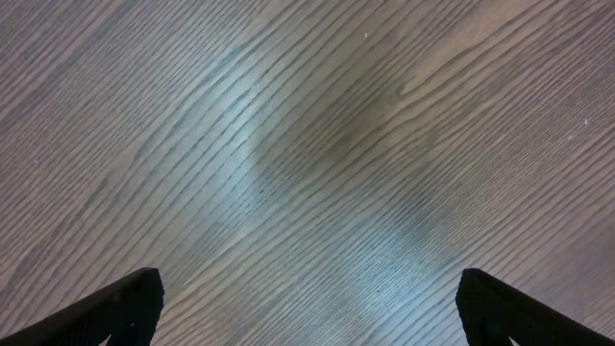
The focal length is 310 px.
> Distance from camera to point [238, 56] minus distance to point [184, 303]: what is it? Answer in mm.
about -42 mm
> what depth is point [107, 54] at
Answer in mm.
about 254 mm
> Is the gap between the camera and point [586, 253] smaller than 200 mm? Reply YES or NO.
NO
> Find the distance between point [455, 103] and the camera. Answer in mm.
about 277 mm
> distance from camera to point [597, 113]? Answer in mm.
about 286 mm
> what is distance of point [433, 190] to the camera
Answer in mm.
about 293 mm
